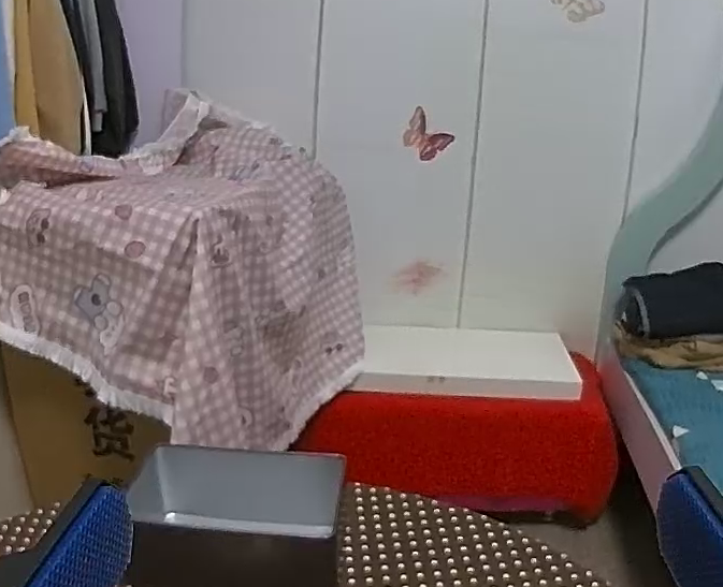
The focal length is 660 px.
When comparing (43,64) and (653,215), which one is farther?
(653,215)

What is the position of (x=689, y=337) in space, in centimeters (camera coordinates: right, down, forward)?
(75.8, 10.0, 140.9)

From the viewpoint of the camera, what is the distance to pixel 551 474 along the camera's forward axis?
4.817ft

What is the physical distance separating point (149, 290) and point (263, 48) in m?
0.889

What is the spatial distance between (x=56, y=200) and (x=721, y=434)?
1.283 metres

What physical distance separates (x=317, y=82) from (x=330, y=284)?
53.0 cm

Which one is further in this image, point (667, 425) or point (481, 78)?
point (481, 78)

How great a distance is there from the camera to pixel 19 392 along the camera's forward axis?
1121 millimetres

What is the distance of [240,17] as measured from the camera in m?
1.570

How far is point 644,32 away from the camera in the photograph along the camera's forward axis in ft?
4.823

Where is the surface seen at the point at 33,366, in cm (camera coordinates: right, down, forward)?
(-59.2, 12.9, 109.4)

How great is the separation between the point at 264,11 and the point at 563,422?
4.027ft

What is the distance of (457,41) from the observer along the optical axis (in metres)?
1.542

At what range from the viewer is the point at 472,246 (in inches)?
66.98

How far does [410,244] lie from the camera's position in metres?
1.716

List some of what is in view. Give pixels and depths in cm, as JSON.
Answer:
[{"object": "open dark metal box", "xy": [237, 540], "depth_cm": 38.1}]

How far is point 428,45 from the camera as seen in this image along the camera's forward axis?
5.094ft

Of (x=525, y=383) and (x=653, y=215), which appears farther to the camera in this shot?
(x=653, y=215)
